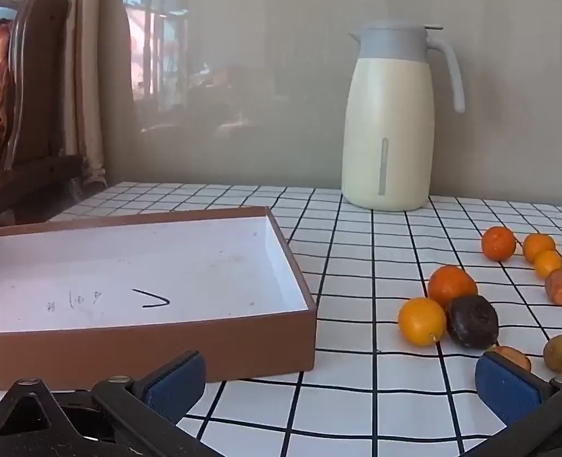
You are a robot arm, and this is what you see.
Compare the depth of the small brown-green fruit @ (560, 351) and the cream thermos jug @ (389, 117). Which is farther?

The cream thermos jug is further.

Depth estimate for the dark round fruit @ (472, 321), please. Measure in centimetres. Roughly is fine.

It's about 26 centimetres away.

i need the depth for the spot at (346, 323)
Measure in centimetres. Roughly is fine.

Approximately 31 centimetres.

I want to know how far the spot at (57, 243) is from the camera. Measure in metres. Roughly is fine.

The camera is 0.40 metres from the spot at (57, 243).

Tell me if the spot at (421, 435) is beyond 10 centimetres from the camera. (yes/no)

yes

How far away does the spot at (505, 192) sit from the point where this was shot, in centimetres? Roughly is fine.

64 centimetres from the camera.

